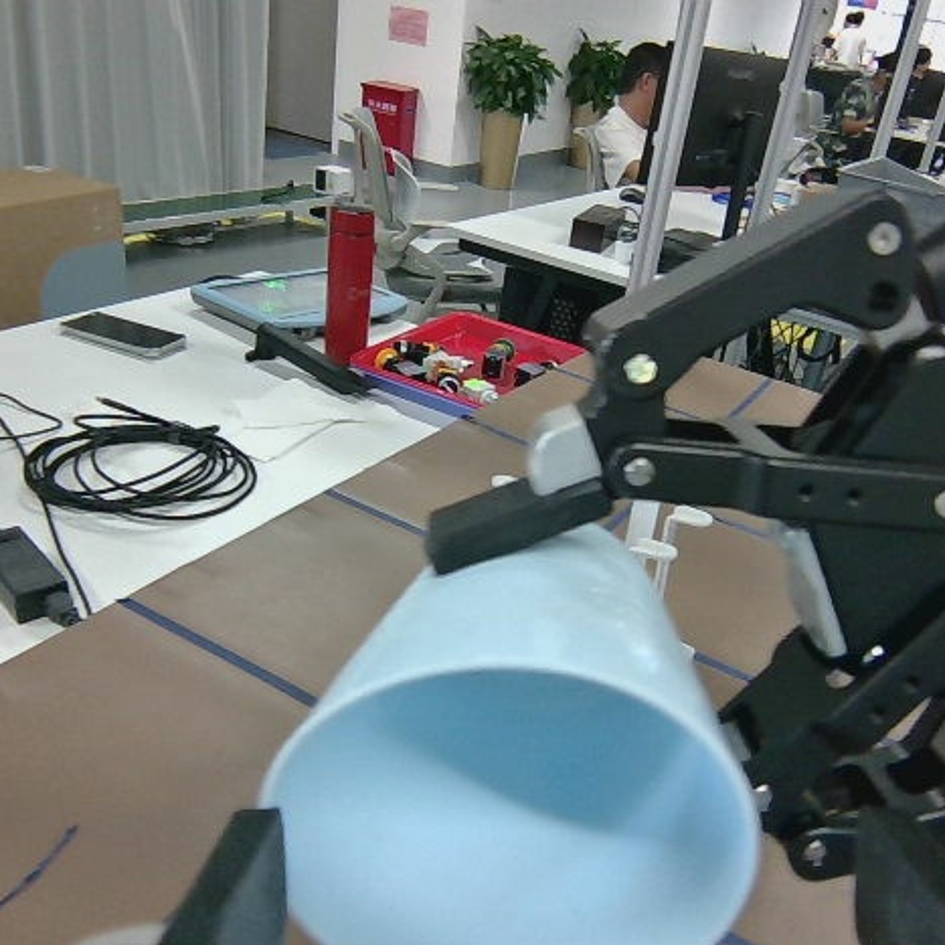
Q1. The white plastic cup at 512,790 within 12 cm of the fingers' ends? (yes/no)
A1. Yes

